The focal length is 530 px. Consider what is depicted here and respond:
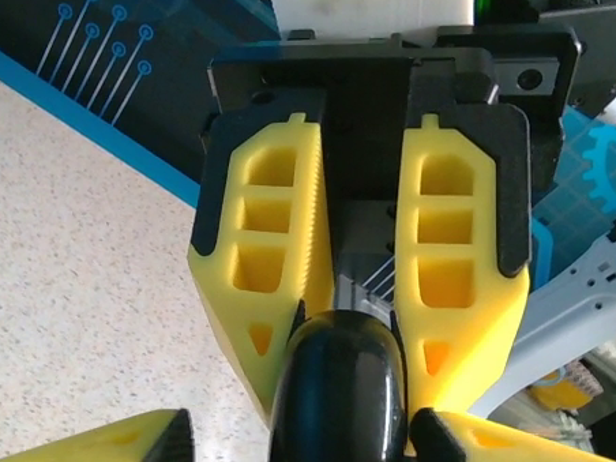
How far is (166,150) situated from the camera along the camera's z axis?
724 mm

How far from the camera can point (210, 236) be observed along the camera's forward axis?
0.372 feet

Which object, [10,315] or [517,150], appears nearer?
[517,150]

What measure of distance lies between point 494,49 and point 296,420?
10.9 centimetres

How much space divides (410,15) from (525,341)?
0.359m

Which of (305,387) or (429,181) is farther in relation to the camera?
(429,181)

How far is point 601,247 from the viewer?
0.415 metres

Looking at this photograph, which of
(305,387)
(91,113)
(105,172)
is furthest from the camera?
(91,113)

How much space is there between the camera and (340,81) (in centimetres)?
13.6

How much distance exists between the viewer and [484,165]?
0.111 metres

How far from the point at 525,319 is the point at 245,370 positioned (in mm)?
390

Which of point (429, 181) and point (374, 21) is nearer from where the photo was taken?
point (429, 181)

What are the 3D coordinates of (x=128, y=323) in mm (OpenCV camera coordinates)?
(-169, 88, 496)

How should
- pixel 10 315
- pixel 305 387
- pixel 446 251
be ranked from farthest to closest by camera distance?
1. pixel 10 315
2. pixel 446 251
3. pixel 305 387

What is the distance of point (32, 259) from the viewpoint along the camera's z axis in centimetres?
47.6

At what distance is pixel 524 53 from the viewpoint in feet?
0.454

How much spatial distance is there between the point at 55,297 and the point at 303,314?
1.394 feet

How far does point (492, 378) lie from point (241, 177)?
0.068m

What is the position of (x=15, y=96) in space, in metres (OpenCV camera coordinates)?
(-0.343, -0.158, 0.616)

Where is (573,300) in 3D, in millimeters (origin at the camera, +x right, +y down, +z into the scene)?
(207, 54, 414)

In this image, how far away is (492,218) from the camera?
0.106m

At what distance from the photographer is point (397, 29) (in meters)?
0.142

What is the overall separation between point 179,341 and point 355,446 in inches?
18.59
